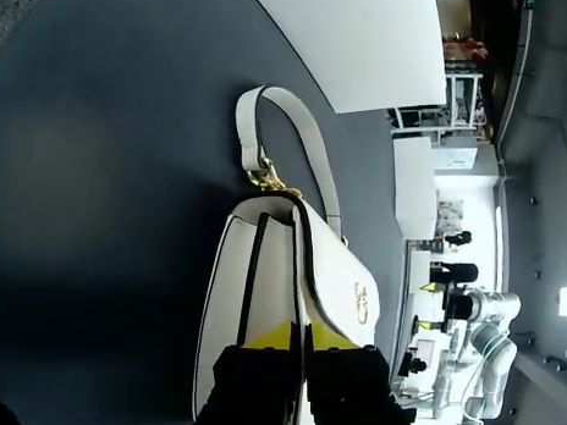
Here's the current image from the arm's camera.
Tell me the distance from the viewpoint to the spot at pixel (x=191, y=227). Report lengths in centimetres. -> 13.2 centimetres
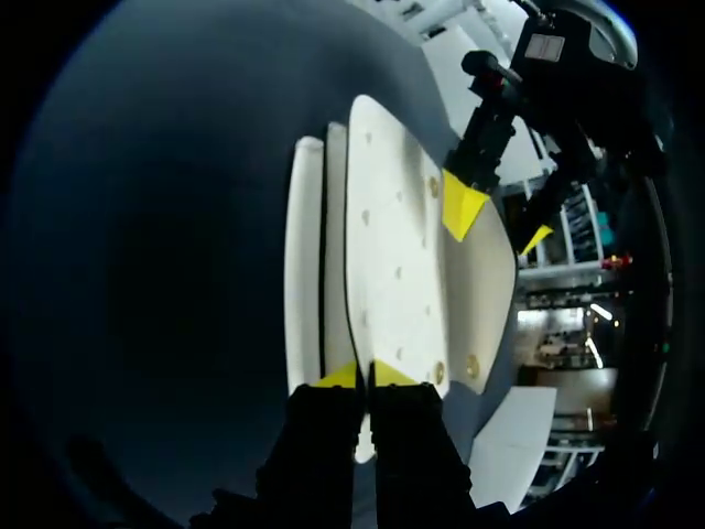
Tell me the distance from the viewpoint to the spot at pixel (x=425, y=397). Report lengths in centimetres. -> 7.1 centimetres
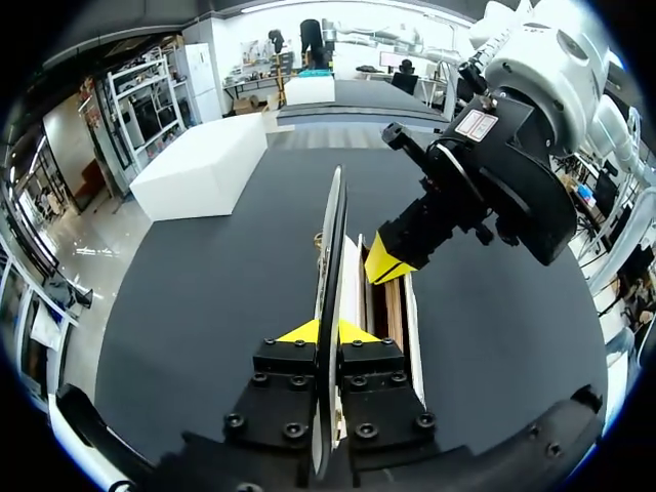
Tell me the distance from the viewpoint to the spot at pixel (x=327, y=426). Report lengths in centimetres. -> 7.2 centimetres
